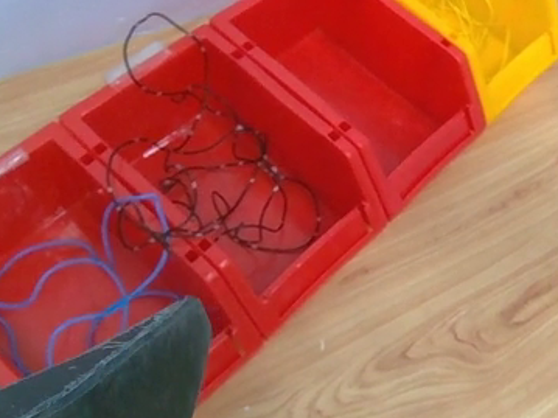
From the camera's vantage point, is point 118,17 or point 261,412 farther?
point 118,17

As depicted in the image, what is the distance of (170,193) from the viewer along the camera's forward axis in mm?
503

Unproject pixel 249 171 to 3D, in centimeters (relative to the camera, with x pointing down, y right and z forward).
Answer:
(-2.7, -2.0, 51.4)

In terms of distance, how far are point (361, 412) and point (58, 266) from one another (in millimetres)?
221

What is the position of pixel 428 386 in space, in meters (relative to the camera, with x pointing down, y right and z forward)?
(0.121, 0.102, 0.445)

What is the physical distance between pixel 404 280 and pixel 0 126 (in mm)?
312

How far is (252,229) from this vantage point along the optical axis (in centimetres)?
49.3

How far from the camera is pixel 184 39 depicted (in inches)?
18.59

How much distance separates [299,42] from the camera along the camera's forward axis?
57.4 cm

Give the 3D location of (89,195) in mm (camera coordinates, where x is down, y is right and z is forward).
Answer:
(-8, -120, 469)

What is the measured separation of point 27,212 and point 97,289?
0.213 feet

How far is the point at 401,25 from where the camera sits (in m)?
0.502

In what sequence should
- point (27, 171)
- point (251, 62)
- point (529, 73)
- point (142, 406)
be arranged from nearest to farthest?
point (142, 406) → point (27, 171) → point (251, 62) → point (529, 73)

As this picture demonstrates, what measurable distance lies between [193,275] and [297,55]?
243 mm

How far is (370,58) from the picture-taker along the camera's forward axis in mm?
556

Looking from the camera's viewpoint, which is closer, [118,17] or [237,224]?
[237,224]

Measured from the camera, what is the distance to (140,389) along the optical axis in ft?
0.381

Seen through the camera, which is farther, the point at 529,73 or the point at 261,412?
the point at 529,73

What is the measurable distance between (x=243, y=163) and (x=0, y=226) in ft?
0.535

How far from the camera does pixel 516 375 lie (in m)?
0.449

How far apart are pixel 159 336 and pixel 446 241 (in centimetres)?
40.1

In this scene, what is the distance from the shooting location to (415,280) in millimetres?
482

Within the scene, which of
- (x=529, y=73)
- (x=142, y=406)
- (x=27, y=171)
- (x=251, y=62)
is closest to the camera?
(x=142, y=406)
